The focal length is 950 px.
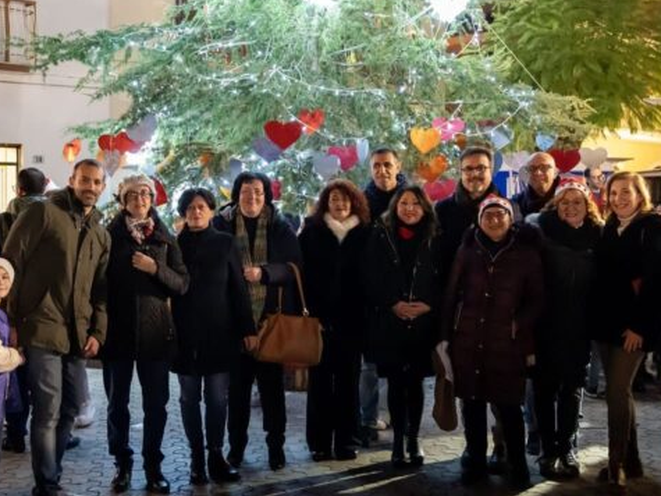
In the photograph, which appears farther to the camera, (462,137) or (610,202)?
(462,137)

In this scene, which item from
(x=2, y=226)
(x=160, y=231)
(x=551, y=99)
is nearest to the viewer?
(x=160, y=231)

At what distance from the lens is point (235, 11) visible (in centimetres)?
1029

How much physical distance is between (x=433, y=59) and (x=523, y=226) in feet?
14.6

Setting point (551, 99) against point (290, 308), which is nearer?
point (290, 308)

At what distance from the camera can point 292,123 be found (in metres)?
9.05

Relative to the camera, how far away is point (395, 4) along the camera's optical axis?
10612mm

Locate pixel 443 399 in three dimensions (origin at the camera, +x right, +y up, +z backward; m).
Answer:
(0.76, -1.02, -6.46)

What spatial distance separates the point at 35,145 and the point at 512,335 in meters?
12.5

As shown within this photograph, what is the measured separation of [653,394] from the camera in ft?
31.0

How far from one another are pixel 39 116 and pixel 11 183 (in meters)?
1.28

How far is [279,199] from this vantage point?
1010 centimetres

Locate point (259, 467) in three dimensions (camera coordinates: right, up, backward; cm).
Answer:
(-50, -155, -674)

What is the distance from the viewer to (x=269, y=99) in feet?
32.3

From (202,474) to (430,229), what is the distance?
226 centimetres

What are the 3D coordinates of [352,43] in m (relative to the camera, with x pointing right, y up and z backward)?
(0.24, 2.24, -10.39)

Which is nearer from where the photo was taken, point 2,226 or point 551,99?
point 2,226

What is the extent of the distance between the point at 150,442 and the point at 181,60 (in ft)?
17.2

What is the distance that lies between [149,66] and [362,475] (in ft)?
18.5

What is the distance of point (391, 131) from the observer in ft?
34.0

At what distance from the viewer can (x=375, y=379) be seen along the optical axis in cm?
759

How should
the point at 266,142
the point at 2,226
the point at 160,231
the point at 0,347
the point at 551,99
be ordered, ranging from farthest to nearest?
1. the point at 551,99
2. the point at 266,142
3. the point at 2,226
4. the point at 160,231
5. the point at 0,347

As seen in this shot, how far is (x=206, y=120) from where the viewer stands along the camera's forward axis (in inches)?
403
